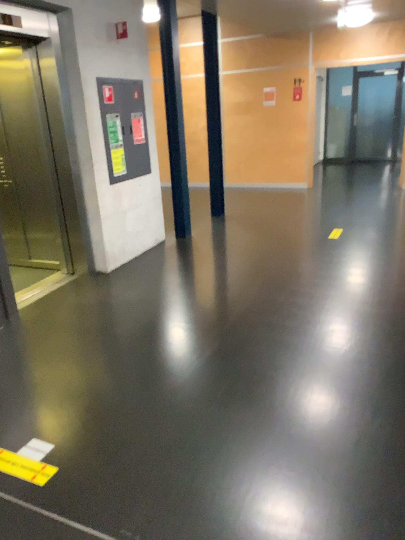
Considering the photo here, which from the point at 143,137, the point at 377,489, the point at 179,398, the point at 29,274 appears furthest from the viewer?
the point at 143,137

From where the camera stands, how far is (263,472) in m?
1.88

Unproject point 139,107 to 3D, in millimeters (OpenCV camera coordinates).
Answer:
(-664, -1667, 4715)

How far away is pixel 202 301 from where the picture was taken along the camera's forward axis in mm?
3621

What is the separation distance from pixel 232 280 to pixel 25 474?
244cm

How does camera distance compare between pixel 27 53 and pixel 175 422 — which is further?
pixel 27 53

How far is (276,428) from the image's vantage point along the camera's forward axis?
2.15 meters

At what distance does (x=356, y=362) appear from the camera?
2646 mm

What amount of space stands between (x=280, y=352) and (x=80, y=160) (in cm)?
252

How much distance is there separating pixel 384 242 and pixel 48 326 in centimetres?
342

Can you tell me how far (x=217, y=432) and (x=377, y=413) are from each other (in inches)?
31.7

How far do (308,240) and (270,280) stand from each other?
121cm

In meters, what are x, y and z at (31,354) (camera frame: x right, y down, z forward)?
(-1.13, 0.60, 2.94)

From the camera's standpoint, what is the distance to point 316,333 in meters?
3.02

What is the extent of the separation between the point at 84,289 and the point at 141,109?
2054 mm

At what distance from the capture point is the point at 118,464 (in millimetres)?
1976

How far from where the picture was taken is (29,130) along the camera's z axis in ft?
13.7

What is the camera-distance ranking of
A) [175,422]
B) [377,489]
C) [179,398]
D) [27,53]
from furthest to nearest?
[27,53], [179,398], [175,422], [377,489]

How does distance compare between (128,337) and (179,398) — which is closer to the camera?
(179,398)

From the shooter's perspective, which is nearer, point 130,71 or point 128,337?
point 128,337

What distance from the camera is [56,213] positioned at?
4.23 m

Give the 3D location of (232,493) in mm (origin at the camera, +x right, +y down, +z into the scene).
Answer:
(123, 928, 1789)

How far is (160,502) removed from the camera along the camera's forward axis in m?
1.76
